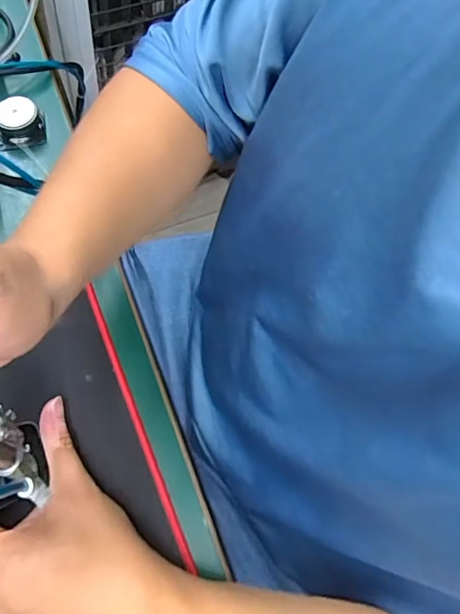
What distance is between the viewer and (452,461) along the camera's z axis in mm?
255

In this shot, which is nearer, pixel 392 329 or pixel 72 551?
pixel 392 329

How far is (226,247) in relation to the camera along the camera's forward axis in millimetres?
416

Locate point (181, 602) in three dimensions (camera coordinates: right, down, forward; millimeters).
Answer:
(-31, 158, 326)

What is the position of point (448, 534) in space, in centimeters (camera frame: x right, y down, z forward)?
(9.1, 9.3, 27.5)

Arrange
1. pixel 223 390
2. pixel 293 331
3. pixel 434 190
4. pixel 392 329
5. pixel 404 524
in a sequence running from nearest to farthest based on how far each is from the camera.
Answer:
1. pixel 434 190
2. pixel 392 329
3. pixel 404 524
4. pixel 293 331
5. pixel 223 390

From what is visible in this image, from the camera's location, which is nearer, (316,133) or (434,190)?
(434,190)

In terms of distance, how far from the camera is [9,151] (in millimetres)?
466

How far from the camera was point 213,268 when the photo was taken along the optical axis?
458mm

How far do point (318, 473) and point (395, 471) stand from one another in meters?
0.076

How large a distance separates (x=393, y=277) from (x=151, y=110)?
0.608 ft

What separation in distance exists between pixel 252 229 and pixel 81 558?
221 mm

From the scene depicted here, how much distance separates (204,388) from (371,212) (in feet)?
0.982

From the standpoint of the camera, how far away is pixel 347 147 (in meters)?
0.248

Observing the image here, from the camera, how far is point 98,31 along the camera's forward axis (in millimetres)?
701

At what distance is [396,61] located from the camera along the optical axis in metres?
0.218

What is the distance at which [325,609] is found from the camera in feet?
1.182

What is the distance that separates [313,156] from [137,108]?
4.86 inches

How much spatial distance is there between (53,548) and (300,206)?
0.236 m

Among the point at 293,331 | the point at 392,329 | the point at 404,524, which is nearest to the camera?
the point at 392,329

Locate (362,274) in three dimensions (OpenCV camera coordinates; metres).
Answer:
(0.060, -0.019, 0.255)

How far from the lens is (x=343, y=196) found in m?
0.257

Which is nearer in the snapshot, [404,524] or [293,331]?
[404,524]
